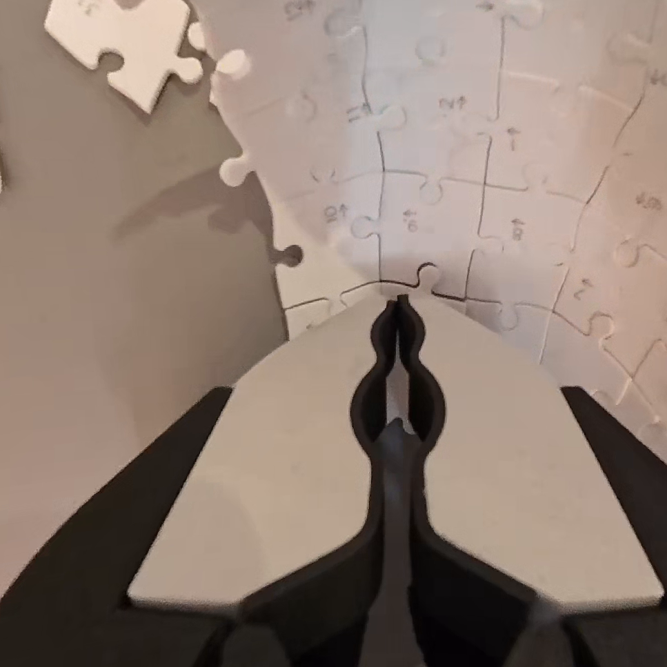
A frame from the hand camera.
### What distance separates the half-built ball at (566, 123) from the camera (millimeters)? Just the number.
96

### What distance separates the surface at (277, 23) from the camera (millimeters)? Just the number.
86

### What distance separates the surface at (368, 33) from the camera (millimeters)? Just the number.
91

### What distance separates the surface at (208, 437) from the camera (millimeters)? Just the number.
88

